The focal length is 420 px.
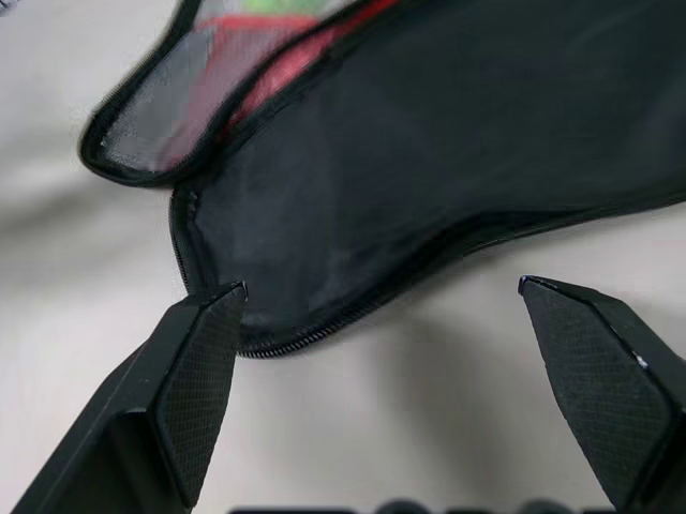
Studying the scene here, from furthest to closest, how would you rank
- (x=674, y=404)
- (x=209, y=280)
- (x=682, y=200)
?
(x=209, y=280) > (x=682, y=200) > (x=674, y=404)

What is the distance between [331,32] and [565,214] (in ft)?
0.502

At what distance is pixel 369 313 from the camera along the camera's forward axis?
13.7 centimetres

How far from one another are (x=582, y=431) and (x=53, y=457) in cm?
8.7

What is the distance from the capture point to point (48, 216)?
9.00 inches

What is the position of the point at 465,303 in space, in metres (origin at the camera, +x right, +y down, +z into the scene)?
(0.038, 0.014, 0.126)

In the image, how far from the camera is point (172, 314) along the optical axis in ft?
0.256

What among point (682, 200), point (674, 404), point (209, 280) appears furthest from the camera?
point (209, 280)

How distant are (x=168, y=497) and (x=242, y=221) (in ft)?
0.413

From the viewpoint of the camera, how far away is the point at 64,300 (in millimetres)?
194

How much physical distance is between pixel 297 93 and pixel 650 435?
190 millimetres

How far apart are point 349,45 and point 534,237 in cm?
13.6

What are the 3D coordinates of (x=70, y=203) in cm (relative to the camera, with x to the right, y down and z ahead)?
(-14.5, -2.9, 22.8)

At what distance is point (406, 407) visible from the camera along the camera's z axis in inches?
4.69

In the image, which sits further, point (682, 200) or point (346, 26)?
point (346, 26)

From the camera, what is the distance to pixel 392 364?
0.415 ft

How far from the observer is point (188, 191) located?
20.2 cm

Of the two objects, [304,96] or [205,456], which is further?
[304,96]

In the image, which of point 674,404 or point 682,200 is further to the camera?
point 682,200

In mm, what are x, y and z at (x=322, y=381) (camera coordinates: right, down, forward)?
(-5, 38, 129)

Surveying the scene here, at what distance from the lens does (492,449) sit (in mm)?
104

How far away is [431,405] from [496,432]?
0.060 ft

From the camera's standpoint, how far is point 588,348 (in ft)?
0.251
